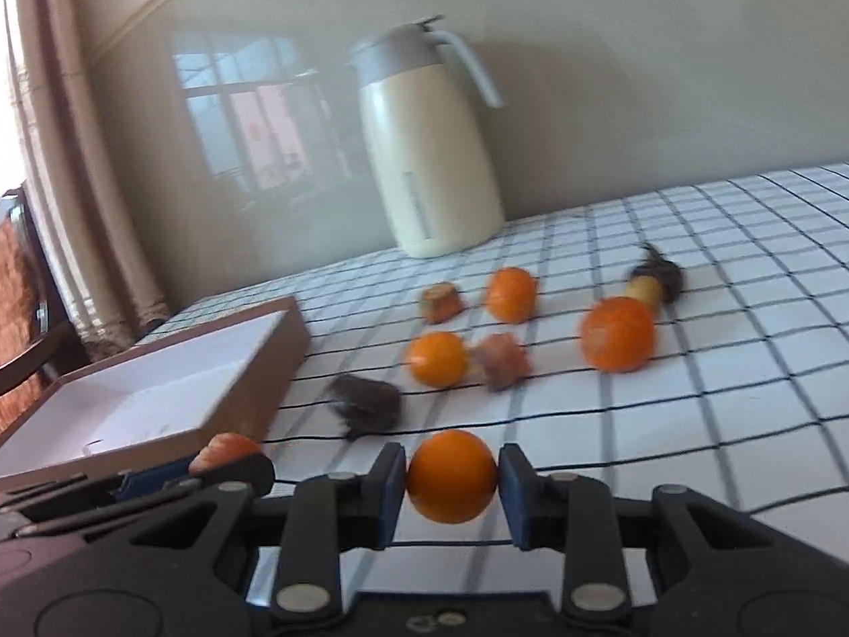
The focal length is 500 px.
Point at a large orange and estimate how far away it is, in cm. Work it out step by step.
Pixel: (436, 357)
Opposite edges: (409, 368), (466, 352)
Span in the image = √((466 − 409)² + (368 − 352)²) = 59 px
Actual span ≈ 3.4 cm
Depth = focal length × actual span / span in the image = 500 × 3.4 / 59 = 28.8 cm
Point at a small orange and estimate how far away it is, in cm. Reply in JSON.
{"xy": [451, 479], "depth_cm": 12.6}
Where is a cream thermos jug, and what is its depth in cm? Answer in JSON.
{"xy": [422, 136], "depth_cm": 50.2}
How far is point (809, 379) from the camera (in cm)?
18.8
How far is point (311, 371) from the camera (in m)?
0.370
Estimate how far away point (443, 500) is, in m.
0.125
